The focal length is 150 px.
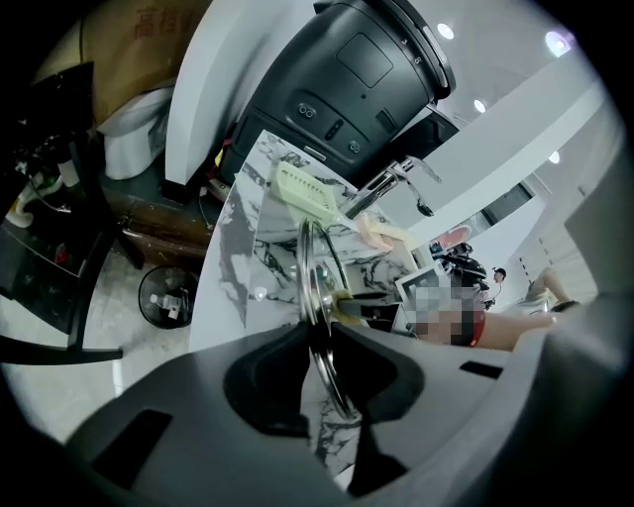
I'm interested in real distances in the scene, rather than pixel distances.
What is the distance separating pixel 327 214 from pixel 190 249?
58.2 cm

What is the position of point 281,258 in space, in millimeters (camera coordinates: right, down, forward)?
(-79, 15, 322)

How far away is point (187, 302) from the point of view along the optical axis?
1.674 feet

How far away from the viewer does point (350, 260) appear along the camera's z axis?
0.44 metres

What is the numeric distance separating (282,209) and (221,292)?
19.3 cm

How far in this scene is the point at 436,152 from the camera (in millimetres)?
443

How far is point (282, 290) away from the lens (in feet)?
0.94

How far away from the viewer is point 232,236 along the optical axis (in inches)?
3.78

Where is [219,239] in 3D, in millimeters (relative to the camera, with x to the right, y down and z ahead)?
(-65, -9, 89)

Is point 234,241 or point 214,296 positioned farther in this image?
point 234,241

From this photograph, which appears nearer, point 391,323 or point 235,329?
point 235,329

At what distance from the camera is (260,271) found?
0.28m

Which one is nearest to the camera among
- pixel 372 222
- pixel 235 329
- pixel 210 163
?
pixel 235 329

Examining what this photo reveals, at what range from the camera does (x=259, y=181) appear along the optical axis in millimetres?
140

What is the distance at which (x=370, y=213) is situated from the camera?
1.248 ft

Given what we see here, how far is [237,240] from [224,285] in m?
0.03

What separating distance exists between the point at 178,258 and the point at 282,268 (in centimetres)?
54.8

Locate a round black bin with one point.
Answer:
(169, 298)
